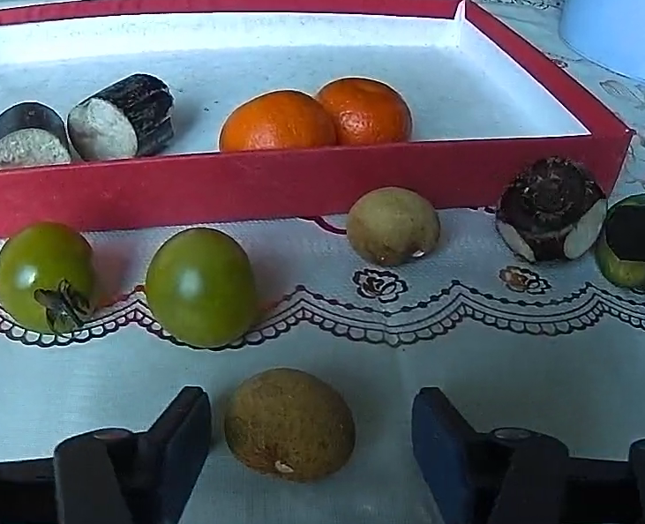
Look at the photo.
**Question:** I want the one farther from the camera, the spot at (6, 500) or the spot at (604, 125).
**Answer:** The spot at (604, 125)

**Question:** Depth to the spot at (368, 520), please. Roughly is fine.
**Answer:** 0.15 meters

**Question:** Find the distance between the spot at (601, 366) and the camera. Roughly is fine.
**Answer:** 0.19 meters

**Question:** What depth would a depth sensor at the camera report for the spot at (561, 35)? Roughly is fine.
**Answer:** 0.47 meters

**Question:** Which is farther out, the spot at (559, 265) or the spot at (177, 64)?
**Answer:** The spot at (177, 64)

